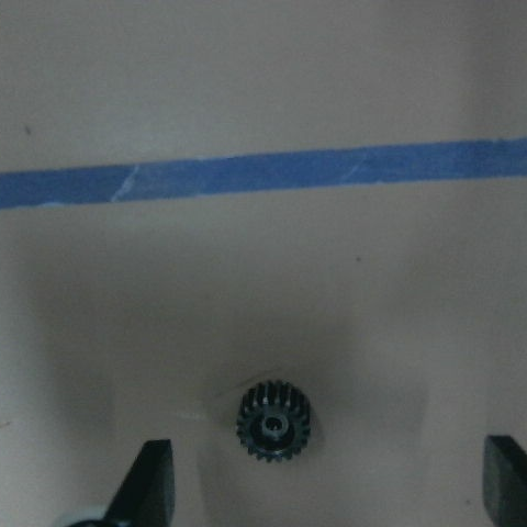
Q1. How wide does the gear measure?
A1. 2.1 cm

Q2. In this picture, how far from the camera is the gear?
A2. 15.4 cm

